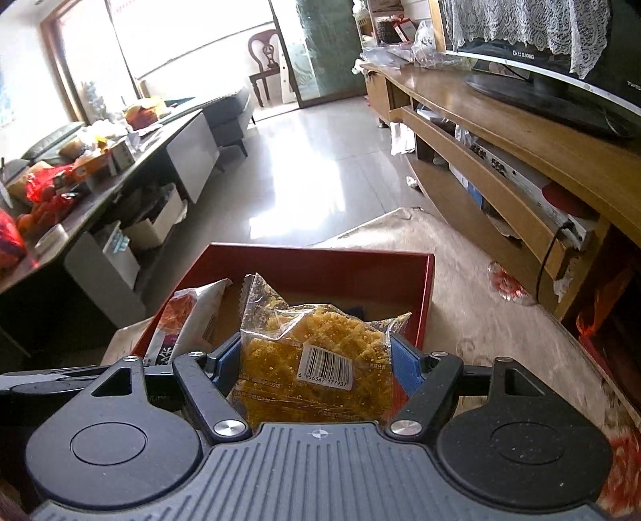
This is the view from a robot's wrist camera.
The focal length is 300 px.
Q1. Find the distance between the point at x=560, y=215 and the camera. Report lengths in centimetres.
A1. 29.9

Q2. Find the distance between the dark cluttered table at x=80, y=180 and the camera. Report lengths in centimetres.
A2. 72.5

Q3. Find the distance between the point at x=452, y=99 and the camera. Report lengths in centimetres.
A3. 51.1

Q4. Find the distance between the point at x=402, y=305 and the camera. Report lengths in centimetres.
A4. 31.5

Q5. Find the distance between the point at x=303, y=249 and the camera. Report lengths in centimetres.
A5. 32.0

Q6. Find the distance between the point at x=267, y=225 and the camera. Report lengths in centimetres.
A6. 105.3

